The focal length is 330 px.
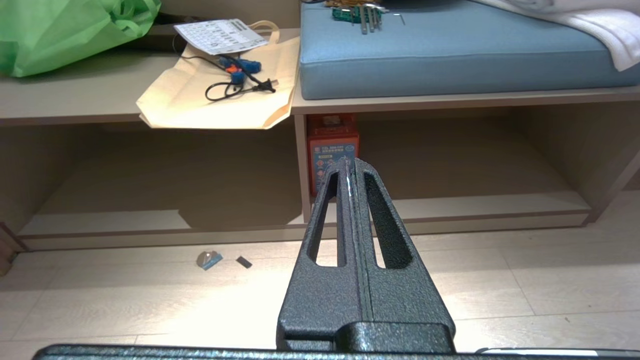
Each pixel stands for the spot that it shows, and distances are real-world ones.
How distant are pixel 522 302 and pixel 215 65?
935 mm

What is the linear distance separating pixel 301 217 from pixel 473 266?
0.475m

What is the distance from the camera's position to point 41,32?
2.541 ft

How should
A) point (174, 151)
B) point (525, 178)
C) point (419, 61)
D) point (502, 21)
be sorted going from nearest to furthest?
point (419, 61) < point (502, 21) < point (525, 178) < point (174, 151)

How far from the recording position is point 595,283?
812mm

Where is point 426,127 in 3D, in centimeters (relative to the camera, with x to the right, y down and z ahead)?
(38.3, -20.2, 119.7)

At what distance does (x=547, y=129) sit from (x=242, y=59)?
96.9 centimetres

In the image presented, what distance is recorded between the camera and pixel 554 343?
27.28 inches

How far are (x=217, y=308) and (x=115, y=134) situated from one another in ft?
2.674

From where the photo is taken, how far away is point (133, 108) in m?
0.652

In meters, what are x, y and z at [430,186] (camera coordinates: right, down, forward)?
(0.323, 0.012, 0.972)

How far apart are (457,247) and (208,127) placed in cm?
71.8

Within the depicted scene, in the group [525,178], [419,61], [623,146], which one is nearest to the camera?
[419,61]

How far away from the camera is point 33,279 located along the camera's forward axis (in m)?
0.843

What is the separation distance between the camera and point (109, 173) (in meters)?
1.039

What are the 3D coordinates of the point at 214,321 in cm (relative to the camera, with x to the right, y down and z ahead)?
(-25.2, 32.5, 75.7)

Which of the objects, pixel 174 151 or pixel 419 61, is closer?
pixel 419 61

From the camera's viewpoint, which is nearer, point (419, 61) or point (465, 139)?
point (419, 61)

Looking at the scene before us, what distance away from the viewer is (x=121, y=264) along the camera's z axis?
0.873 m

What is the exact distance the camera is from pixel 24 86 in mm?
736

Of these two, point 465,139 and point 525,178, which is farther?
point 465,139

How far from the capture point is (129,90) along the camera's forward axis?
0.715 metres

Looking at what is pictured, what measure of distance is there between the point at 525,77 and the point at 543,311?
0.540 meters
